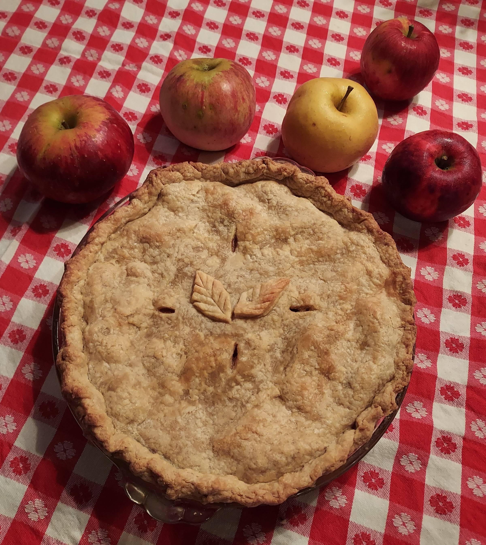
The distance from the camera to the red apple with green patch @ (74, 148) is 19.5 in.
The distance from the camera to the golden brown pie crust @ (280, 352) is 17.0 in.
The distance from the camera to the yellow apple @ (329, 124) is 20.3 in.
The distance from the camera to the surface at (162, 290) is 17.6 in.
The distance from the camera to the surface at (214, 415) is 16.4 in.
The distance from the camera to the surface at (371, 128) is 20.8 in.
